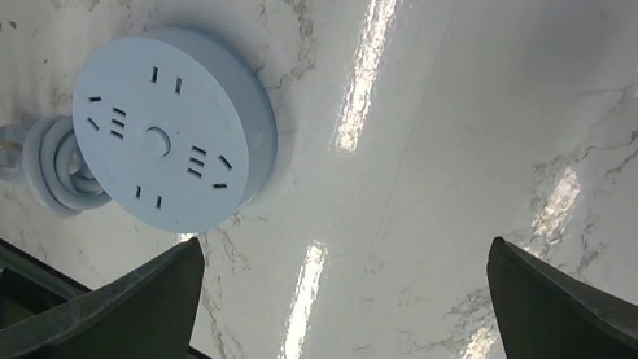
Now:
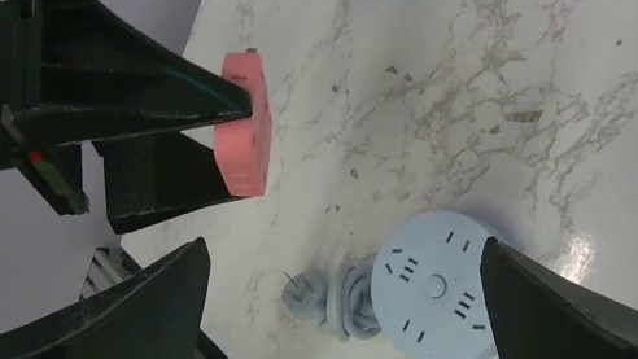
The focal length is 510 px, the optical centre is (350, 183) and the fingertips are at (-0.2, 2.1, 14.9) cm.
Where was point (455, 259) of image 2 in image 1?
[170, 106]
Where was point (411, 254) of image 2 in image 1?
[114, 103]
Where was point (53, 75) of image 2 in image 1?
out of view
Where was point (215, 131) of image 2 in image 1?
out of view
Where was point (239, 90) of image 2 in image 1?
out of view
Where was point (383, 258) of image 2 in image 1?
[81, 111]
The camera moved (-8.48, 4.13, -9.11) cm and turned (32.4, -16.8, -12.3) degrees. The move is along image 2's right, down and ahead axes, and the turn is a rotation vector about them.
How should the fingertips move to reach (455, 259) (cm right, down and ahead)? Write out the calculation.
Match in image 1: (170, 106)
Lens distortion: small
With the camera's turn undone = (170, 106) rotated by (-32.4, 16.8, 12.3) degrees = (311, 382)
Disparity in x = 311 - 455 = -144 px
Pixels from centre = 311 - 350 = -39 px
Depth = (focal length × move right - pixels from centre × move ahead) / disparity = (510 × (-8.48) - (-39) × (-9.11)) / (-144) = (-4324.8 - 355.29) / (-144) = -4680.09 / (-144) = 32.5 cm
Right of the camera = (x - centre x) × depth / focal length = (455 - 350) × 32.5 / 510 = 6.7 cm
Down from the camera = (y - centre y) × depth / focal length = (259 - 183) × 32.5 / 510 = 4.8 cm
From the fingertips = (right, down, depth) - fingertips = (6.7, 4.8, 32.5) - (-0.2, 2.1, 14.9) = (6.9, 2.7, 17.6) cm
Would the fingertips close on that exact spot? no
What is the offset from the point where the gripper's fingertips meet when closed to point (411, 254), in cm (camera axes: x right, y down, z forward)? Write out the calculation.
Match in image 1: (114, 103)
Lens distortion: small
With the camera's turn undone = (114, 103) rotated by (-32.4, 16.8, 12.3) degrees = (263, 365)
Disparity in x = 263 - 411 = -148 px
Pixels from centre = 263 - 350 = -87 px
Depth = (focal length × move right - pixels from centre × move ahead) / disparity = (510 × (-8.48) - (-87) × (-9.11)) / (-148) = (-4324.8 - 792.57) / (-148) = -5117.37 / (-148) = 34.6 cm
Right of the camera = (x - centre x) × depth / focal length = (411 - 350) × 34.6 / 510 = 4.1 cm
Down from the camera = (y - centre y) × depth / focal length = (254 - 183) × 34.6 / 510 = 4.8 cm
From the fingertips = (right, down, depth) - fingertips = (4.1, 4.8, 34.6) - (-0.2, 2.1, 14.9) = (4.3, 2.7, 19.7) cm
Would the fingertips close on that exact spot? no
